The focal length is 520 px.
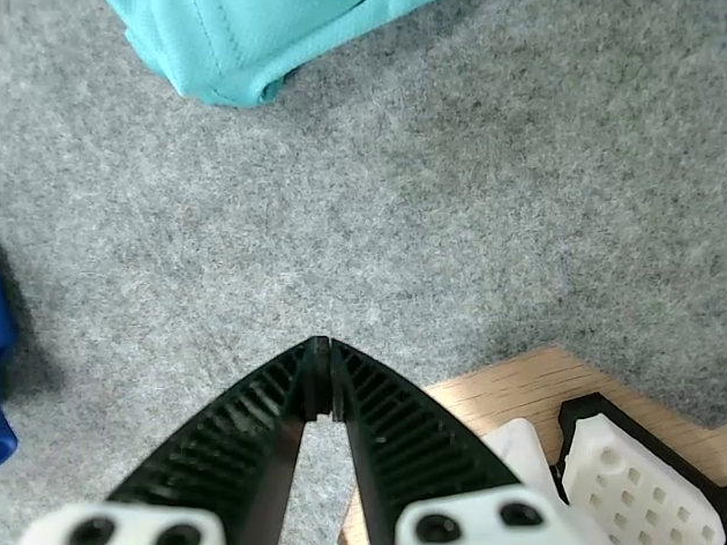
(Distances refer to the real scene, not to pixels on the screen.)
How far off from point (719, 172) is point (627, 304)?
0.048 m

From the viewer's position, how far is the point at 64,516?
0.241 ft

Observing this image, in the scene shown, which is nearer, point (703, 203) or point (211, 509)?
point (211, 509)

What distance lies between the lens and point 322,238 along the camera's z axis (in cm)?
18.3

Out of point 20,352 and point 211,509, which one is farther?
point 20,352

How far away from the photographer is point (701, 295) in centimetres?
17.2

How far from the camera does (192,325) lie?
0.201 meters

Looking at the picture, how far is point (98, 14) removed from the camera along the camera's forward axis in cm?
17.4

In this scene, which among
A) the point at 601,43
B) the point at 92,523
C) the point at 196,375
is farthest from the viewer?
the point at 196,375

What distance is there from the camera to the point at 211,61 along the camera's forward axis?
0.140 meters

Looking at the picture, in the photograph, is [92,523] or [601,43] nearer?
[92,523]

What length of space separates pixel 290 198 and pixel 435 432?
0.108 metres

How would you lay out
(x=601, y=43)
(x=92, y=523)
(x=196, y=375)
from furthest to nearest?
(x=196, y=375) → (x=601, y=43) → (x=92, y=523)

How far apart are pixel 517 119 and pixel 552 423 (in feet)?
0.348

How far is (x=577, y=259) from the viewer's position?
0.174m

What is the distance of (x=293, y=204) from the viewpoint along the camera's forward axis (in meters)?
0.182

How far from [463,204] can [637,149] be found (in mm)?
54

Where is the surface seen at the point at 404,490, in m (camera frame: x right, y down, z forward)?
(0.006, 0.034, 0.083)

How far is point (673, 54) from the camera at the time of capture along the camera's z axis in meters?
0.155

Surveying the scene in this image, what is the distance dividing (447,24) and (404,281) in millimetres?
82

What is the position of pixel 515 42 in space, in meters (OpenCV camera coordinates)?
(0.046, -0.070, 0.160)

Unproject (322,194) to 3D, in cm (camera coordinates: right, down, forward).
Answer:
(-1.4, -2.7, 18.0)
